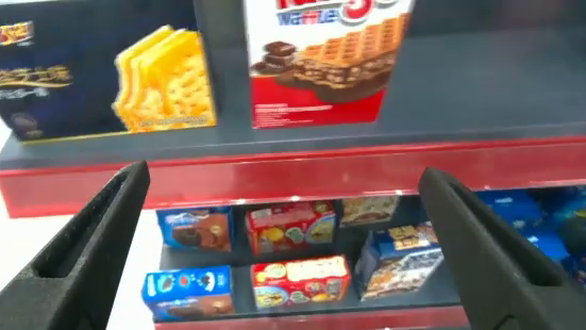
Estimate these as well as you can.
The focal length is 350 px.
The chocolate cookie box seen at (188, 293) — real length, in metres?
0.132m.

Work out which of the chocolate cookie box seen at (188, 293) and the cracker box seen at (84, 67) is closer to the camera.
The cracker box.

